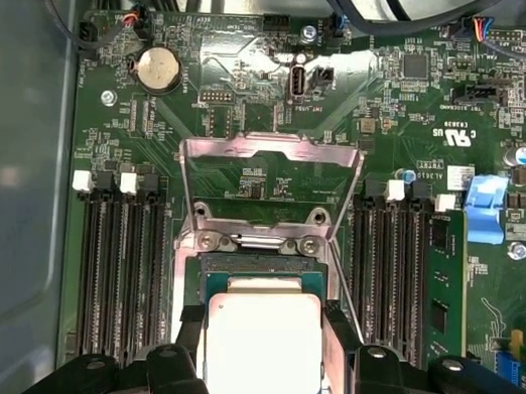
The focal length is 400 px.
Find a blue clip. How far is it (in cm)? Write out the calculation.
Location: (487, 191)
Edge pixels: (482, 242), (487, 176)
Size in pixels = √((487 − 482)² + (242 − 176)²) = 66 px
Physical size ≈ 3.0 cm
Depth = focal length × physical size ÷ size in pixels = 400 × 3.0 ÷ 66 = 18.2 cm
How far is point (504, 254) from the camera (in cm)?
18.4
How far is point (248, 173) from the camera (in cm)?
18.8
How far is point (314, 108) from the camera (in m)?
0.190
